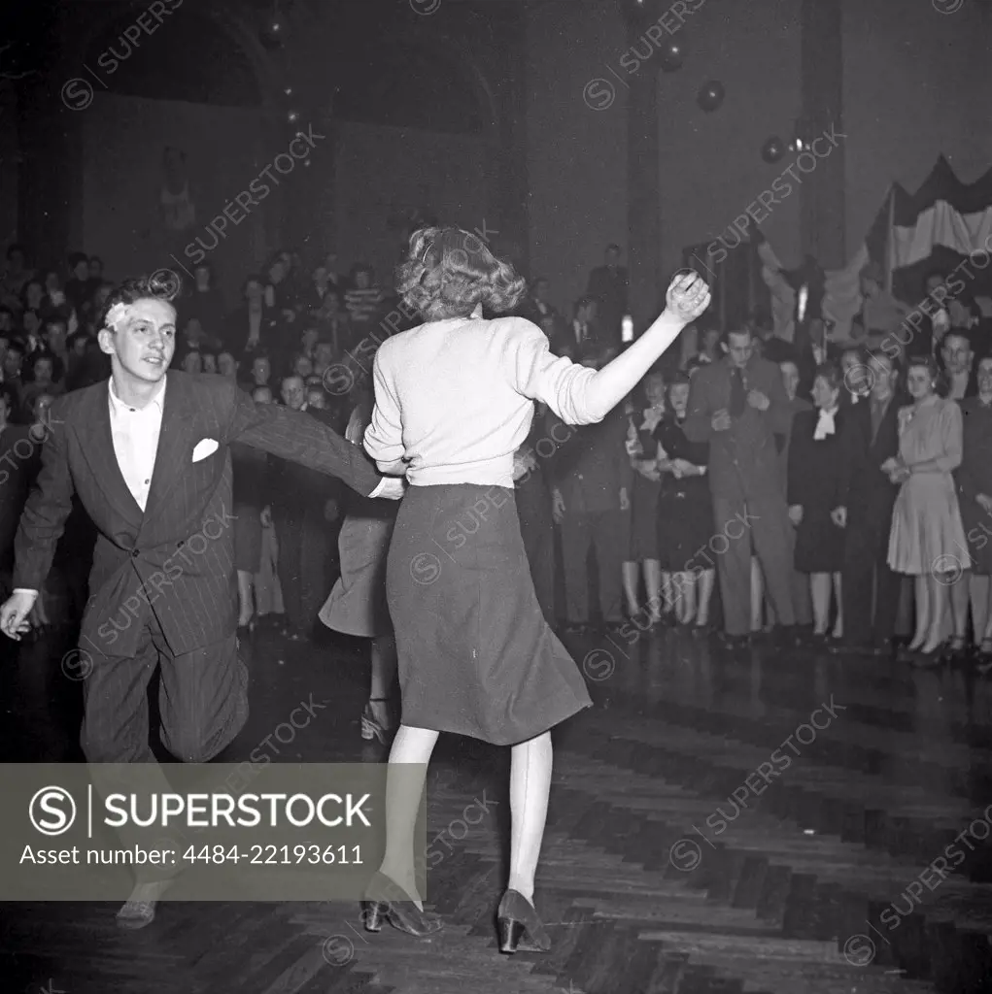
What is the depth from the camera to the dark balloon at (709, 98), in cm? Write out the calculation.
Edges: (711, 80), (711, 112)
Real size across the line of sight ≈ 29.4 cm
Size in the image = 112 - 80 = 32 px
Focal length ≈ 1230 px
Depth = focal length · real size / size in the image = 1230 · 29.4 / 32 = 1130.1 cm
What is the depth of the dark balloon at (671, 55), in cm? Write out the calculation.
Edges: (671, 37), (671, 72)
Real size across the line of sight ≈ 31.2 cm
Size in the image = 72 - 37 = 35 px
Depth = focal length · real size / size in the image = 1230 · 31.2 / 35 = 1096.5 cm
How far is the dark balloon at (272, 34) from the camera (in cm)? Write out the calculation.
Edges: (272, 21), (272, 50)
Real size across the line of sight ≈ 28.7 cm
Size in the image = 50 - 21 = 29 px
Depth = focal length · real size / size in the image = 1230 · 28.7 / 29 = 1217.3 cm
